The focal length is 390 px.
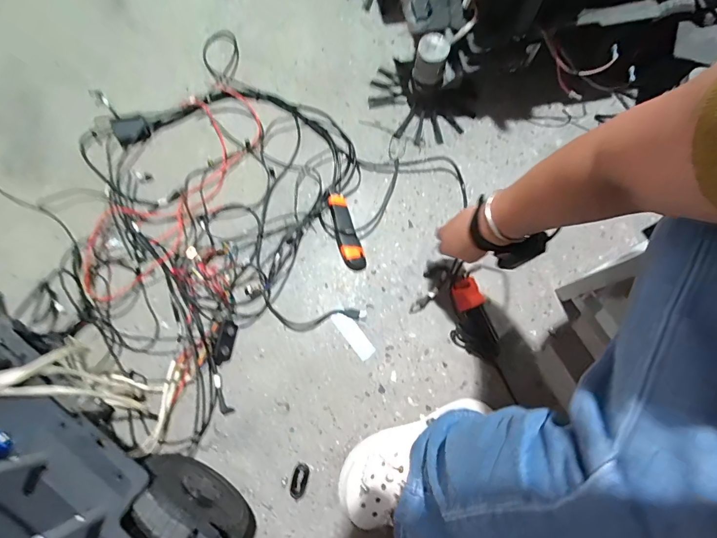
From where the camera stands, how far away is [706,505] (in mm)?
181

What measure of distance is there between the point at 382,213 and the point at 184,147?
41.2 cm

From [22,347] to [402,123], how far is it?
0.74m

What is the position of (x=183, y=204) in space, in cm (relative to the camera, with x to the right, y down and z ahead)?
(-33.0, -12.1, 73.6)

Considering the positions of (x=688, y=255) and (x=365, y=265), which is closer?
(x=688, y=255)

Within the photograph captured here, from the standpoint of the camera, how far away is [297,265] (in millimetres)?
721

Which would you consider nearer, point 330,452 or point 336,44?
point 330,452

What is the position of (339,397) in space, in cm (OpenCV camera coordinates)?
(-3.2, 21.7, 66.2)

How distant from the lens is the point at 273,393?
65.8cm

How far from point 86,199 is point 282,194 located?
358mm

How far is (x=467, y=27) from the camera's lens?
0.67 meters

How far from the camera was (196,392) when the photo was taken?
654 mm

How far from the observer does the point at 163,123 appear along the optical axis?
77.9cm

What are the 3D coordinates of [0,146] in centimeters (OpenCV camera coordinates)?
(-71.8, -24.4, 78.3)

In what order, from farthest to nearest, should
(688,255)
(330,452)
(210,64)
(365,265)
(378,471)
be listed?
(210,64) > (365,265) > (330,452) > (378,471) > (688,255)

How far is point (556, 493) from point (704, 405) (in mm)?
96

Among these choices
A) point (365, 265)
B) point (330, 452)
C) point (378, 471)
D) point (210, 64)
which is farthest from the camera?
point (210, 64)

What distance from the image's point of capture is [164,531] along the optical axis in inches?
18.19

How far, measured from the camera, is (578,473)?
236 mm

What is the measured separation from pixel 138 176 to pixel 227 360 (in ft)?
1.27

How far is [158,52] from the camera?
828mm

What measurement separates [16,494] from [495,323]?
715mm

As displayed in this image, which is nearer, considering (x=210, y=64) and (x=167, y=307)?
(x=167, y=307)
